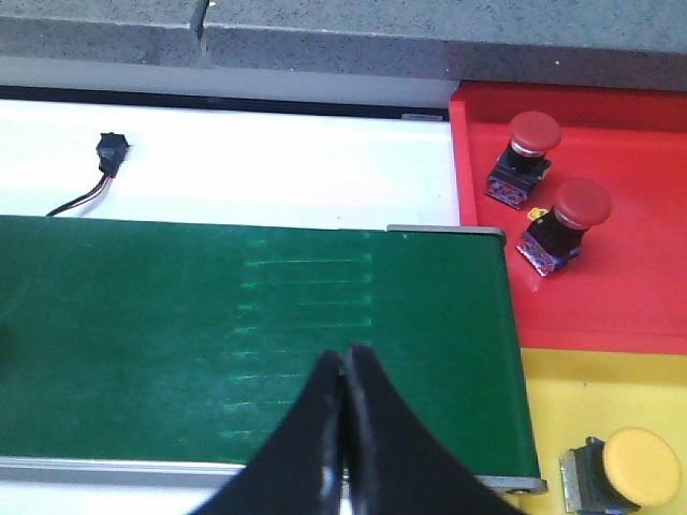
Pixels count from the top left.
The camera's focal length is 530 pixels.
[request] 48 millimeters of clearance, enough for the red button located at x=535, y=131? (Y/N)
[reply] Y
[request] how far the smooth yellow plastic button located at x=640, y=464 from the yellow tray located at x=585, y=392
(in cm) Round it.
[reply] About 10 centimeters apart.
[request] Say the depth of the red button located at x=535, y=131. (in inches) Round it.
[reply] Its depth is about 15 inches.
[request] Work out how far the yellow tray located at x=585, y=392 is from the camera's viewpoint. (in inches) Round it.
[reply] Its depth is about 14 inches.
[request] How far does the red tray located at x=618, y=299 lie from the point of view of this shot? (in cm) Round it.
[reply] Looks like 40 centimeters.
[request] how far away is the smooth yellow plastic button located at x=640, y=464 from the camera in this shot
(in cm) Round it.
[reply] The camera is 27 centimeters from the smooth yellow plastic button located at x=640, y=464.
